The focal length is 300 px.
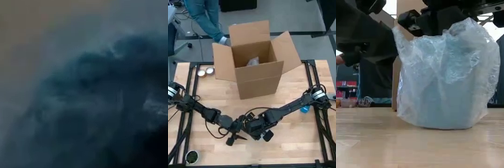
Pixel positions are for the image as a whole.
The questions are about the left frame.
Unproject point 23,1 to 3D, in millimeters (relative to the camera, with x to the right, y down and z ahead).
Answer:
(-31, -45, 174)

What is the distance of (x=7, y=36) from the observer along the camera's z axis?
0.17 meters

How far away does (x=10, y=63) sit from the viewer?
0.568 feet

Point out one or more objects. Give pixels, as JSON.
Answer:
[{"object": "bubble wrap", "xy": [159, 107]}, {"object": "blue mug", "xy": [132, 77]}]

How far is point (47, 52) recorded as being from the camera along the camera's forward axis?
6.69 inches

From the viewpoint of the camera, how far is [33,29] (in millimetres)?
174

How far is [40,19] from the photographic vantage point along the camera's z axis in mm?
174

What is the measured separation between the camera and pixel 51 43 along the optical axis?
0.17 meters

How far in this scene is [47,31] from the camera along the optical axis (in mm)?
173

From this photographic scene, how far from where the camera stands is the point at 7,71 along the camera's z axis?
0.566ft

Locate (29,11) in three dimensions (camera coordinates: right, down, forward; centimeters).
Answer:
(-2.8, -4.0, 17.4)
